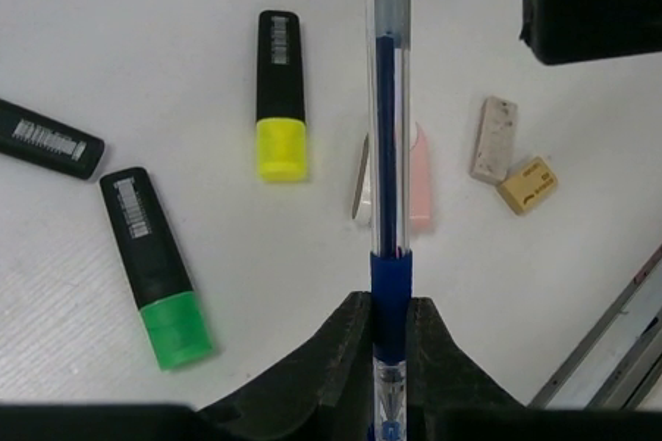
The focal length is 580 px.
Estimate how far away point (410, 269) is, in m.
0.138
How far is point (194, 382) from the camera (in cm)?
28.8
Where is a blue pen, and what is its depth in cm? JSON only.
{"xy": [388, 288], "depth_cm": 13.6}
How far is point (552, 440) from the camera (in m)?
0.033
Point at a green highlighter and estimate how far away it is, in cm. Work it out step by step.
Position in the image: (153, 262)
Endpoints: (120, 172), (188, 361)
Size in the image = sqrt((188 - 120)^2 + (361 - 172)^2) = 201 px
Real size: about 10.4 cm
Distance from the camera = focal length * real size / size in the image = 580 * 10.4 / 201 = 30.0 cm
